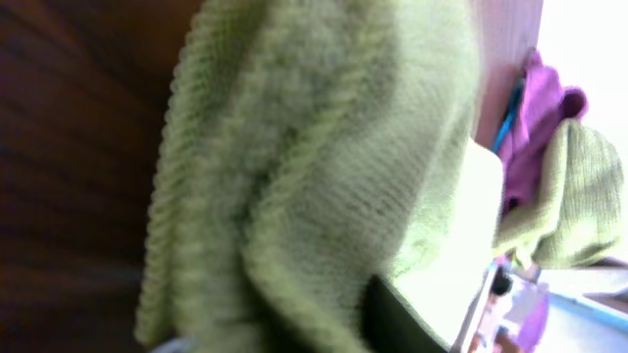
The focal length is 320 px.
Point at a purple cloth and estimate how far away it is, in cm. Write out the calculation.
Position in the image: (552, 102)
Endpoints: (518, 204), (559, 78)
Size in pixels = sqrt((559 - 518)^2 + (204 - 78)^2) = 133 px
Physical size ≈ 14.8 cm
Distance from the camera = focal length * physical size / size in pixels = 320 * 14.8 / 133 = 35.6 cm
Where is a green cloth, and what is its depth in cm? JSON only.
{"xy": [317, 155], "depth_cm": 6.2}
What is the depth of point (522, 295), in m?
1.04
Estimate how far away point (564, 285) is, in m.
1.18
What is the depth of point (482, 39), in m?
0.21
